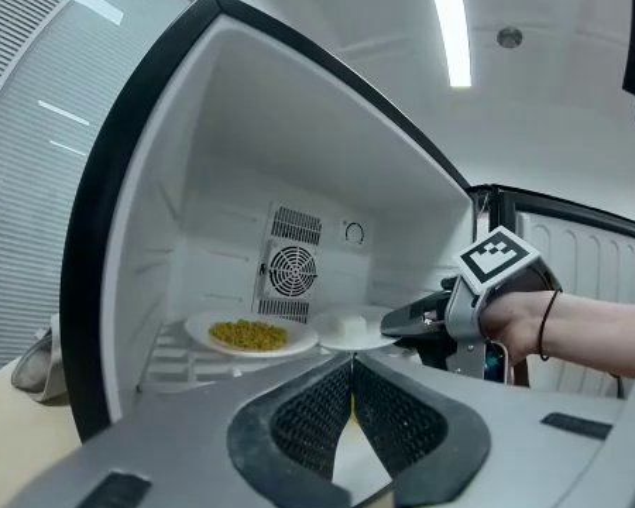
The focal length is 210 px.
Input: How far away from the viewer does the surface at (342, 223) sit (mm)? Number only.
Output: 402
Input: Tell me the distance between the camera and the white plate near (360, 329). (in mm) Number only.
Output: 230
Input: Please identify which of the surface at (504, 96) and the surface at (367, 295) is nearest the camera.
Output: surface at (367, 295)
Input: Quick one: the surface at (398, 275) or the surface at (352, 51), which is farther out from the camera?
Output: surface at (352, 51)
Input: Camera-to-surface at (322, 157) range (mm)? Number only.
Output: 239
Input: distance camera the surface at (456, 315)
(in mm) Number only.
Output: 154
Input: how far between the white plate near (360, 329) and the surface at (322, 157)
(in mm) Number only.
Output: 205
